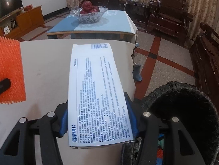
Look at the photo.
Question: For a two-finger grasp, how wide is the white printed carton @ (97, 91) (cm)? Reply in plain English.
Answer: Measured across, the white printed carton @ (97, 91) comes to 5.2 centimetres.

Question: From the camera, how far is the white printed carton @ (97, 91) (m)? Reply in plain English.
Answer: Along the camera's viewing axis, the white printed carton @ (97, 91) is 0.095 metres out.

